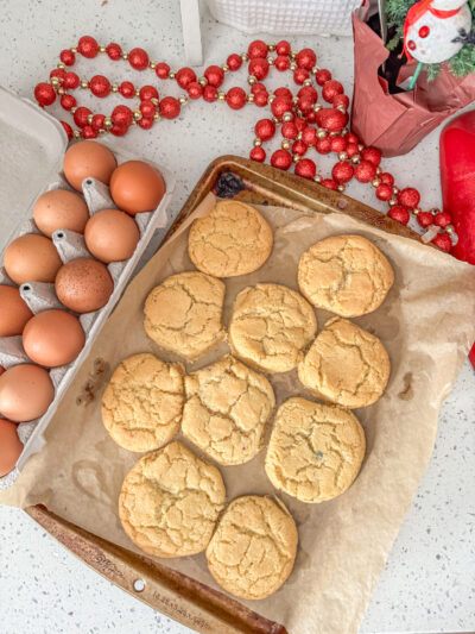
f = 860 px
I need the width of the brown egg @ 54,338. (Unit: cm)

Roughly 4.3 centimetres

What's the minimum gripper opening that fits around the golden brown cookie @ 171,502 in cm?

Roughly 7.5 centimetres

